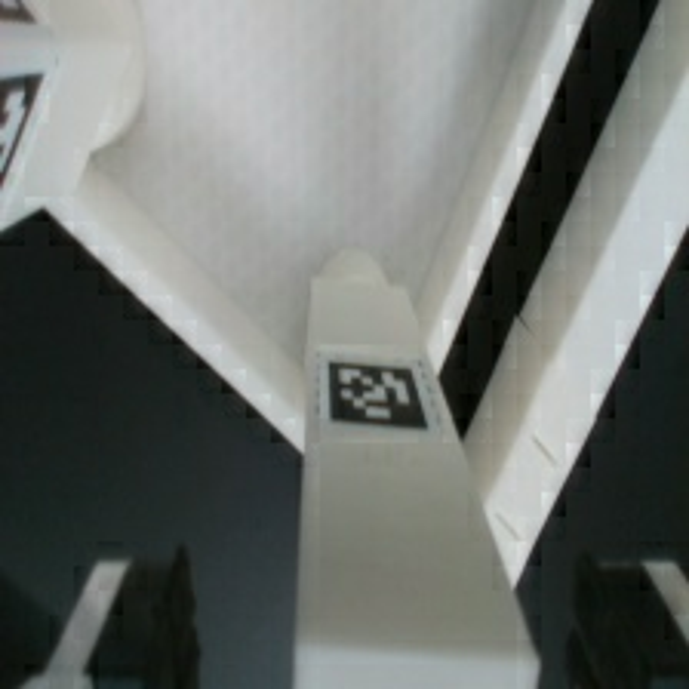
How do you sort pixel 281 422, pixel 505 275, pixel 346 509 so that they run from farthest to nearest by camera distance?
pixel 505 275 > pixel 281 422 > pixel 346 509

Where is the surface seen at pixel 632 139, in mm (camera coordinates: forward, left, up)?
(166, -96, 38)

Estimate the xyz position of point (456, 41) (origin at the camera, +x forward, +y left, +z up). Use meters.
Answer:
(0.173, -0.038, 0.060)

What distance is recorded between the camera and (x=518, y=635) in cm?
6.7

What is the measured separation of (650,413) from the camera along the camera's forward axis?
20.5cm

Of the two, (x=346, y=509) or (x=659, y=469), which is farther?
(x=659, y=469)

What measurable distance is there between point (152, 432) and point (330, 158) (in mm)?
94

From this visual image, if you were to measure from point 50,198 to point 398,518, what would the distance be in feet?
0.35

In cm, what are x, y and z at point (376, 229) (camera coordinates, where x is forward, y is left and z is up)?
(18.4, -1.0, 2.3)

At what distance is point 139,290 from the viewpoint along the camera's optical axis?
0.496ft

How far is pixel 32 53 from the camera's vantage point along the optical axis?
0.09 metres

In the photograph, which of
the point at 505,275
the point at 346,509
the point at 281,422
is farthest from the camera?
the point at 505,275

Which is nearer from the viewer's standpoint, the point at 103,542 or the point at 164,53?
the point at 164,53

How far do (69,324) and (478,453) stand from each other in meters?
0.16

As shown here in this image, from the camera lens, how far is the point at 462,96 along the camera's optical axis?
0.580ft

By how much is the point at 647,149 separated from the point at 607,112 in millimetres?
28

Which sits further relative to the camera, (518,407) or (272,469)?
(272,469)

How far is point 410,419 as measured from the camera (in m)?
0.10

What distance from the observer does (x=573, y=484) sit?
0.685ft

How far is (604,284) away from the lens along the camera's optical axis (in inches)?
6.38

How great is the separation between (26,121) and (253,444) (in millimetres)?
113

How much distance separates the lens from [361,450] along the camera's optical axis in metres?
0.09

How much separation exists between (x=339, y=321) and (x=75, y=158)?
0.250ft
